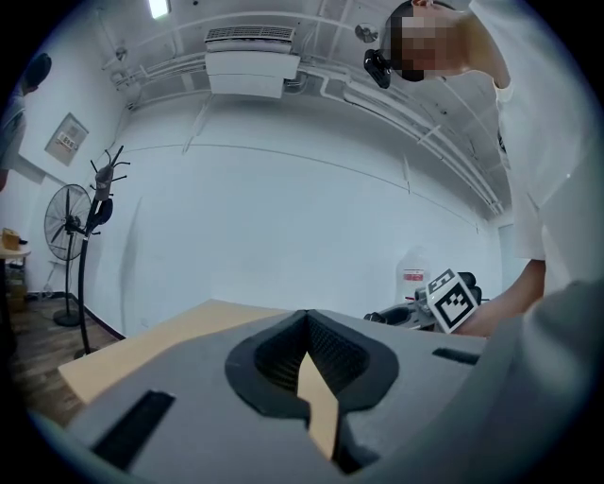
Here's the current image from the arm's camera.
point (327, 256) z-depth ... 119.2 cm.
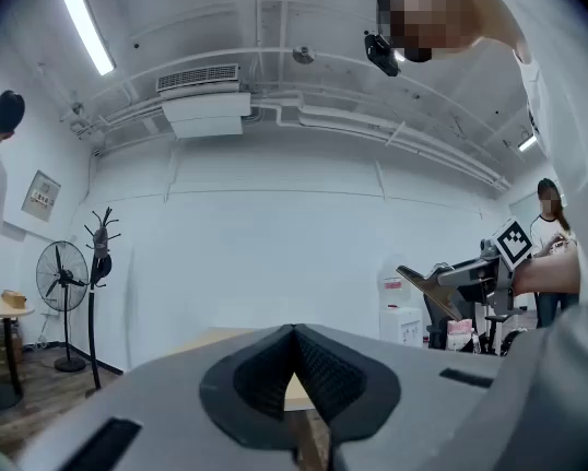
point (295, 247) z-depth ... 163.9 cm.
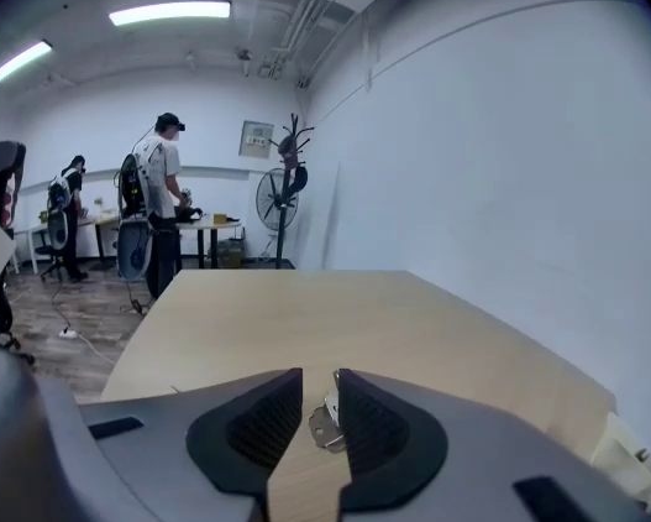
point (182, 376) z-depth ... 19.6 cm.
